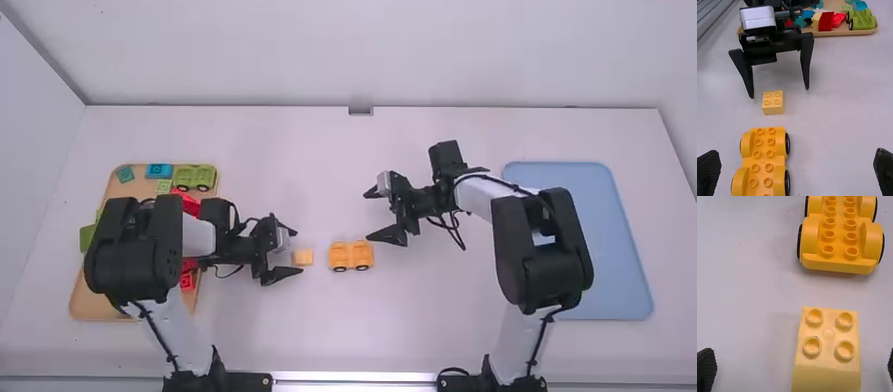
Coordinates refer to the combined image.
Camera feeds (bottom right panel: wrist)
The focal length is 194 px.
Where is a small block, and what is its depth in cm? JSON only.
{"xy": [828, 365], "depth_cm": 9.3}
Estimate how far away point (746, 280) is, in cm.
14.8
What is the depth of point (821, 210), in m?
0.161
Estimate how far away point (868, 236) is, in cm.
13.0
